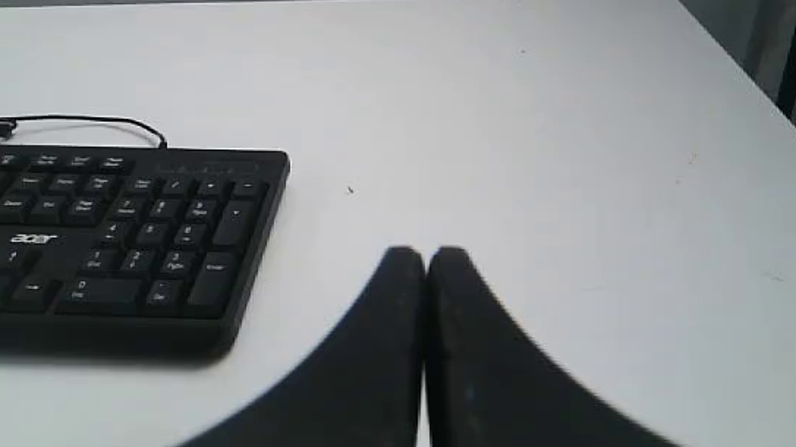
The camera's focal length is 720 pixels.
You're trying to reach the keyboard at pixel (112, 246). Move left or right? left
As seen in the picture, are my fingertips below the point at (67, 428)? no
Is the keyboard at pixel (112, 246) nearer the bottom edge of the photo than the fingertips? no
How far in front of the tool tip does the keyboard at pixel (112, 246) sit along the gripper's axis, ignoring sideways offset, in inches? around 8.5 inches
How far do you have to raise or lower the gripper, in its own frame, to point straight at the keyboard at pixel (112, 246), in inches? down: 4.0 inches
